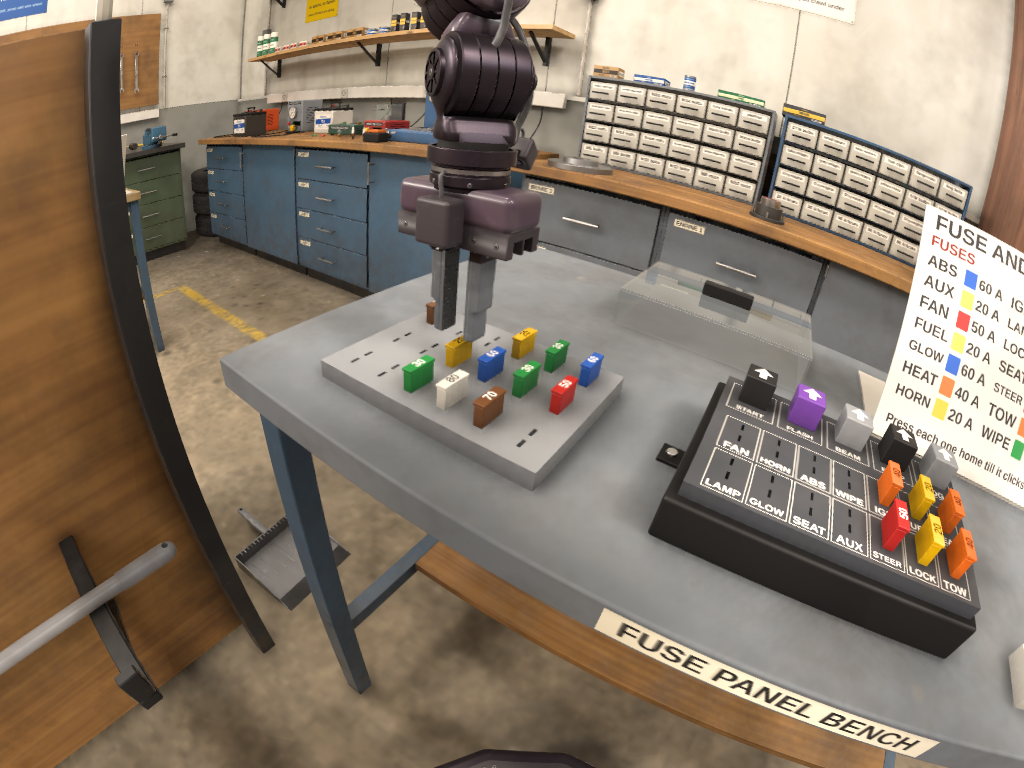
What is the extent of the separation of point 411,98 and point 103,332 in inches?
108.06

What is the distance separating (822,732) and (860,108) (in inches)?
86.72

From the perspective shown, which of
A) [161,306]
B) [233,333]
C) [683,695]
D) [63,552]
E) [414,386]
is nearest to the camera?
[414,386]

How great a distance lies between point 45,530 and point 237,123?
3.344m

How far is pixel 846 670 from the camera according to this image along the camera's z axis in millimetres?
215

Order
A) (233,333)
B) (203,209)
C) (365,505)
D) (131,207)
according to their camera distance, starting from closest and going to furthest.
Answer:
1. (365,505)
2. (131,207)
3. (233,333)
4. (203,209)

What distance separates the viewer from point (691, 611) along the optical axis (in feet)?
0.850

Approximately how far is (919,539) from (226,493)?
162.8 centimetres

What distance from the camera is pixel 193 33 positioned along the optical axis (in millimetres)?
2810

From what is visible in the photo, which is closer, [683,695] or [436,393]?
[436,393]

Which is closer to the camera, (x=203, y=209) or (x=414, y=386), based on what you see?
(x=414, y=386)

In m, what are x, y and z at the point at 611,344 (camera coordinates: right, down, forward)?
(0.115, -0.046, 0.553)

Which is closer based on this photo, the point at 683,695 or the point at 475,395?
the point at 475,395

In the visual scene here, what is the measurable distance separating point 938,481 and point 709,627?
0.834 ft

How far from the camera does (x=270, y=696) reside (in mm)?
837

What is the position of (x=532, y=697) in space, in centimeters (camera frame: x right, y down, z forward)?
(4.7, 71.1, 94.1)

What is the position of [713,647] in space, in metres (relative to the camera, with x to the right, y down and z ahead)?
(0.117, 0.153, 0.237)

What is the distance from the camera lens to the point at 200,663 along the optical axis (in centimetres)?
85.3

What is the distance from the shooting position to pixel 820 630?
0.243m

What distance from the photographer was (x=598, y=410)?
16.30 inches

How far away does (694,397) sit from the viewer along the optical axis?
0.473m

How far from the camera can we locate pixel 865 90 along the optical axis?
1401 mm

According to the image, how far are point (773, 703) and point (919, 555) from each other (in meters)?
0.138
